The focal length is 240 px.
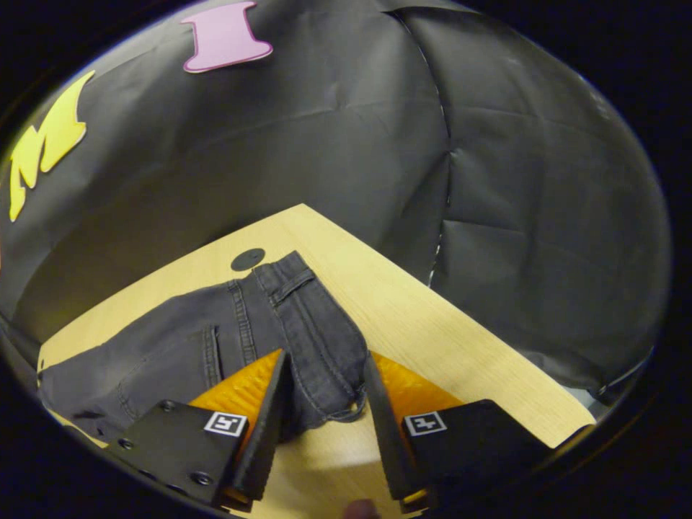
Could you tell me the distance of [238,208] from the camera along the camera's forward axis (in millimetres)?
360

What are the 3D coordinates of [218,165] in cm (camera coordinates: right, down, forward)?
(-19.9, -17.3, 30.0)

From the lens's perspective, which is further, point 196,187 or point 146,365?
point 196,187

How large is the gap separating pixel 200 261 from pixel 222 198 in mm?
124

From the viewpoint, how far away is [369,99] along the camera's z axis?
1.171 ft

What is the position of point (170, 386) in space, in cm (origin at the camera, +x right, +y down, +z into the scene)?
(-14.3, 11.9, 12.2)

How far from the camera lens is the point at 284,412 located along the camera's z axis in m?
0.097

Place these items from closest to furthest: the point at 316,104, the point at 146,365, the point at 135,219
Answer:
the point at 146,365 → the point at 135,219 → the point at 316,104

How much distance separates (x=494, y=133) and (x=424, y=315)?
55.9 centimetres

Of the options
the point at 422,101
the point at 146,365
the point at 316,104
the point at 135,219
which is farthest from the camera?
the point at 422,101

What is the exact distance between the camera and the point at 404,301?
194 mm

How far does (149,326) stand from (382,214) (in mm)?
487

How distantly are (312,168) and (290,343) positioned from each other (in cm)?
34.7

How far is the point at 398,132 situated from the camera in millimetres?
420

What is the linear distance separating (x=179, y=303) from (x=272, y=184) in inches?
10.53

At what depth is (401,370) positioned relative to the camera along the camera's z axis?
0.353 feet

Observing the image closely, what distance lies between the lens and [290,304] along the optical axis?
0.627 feet

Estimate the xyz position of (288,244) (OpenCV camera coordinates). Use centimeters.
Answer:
(-7.7, -2.4, 30.5)

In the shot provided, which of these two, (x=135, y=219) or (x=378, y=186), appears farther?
(x=378, y=186)

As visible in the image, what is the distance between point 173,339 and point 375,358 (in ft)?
0.627

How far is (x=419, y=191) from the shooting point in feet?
1.713

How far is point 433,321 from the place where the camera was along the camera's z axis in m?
0.170

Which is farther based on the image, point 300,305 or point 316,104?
point 316,104
